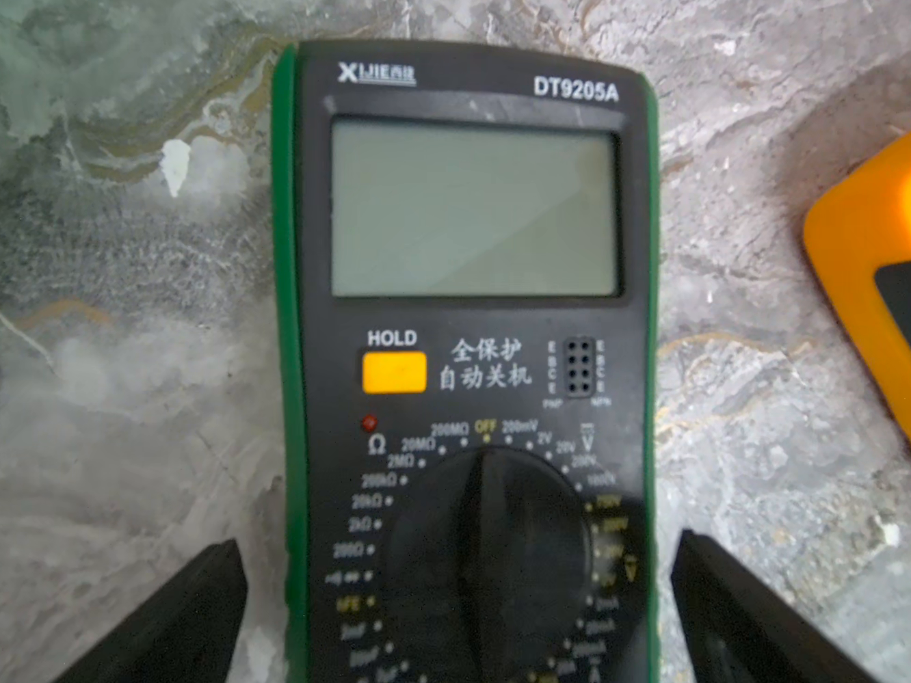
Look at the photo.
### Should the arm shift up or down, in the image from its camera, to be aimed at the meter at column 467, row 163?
up

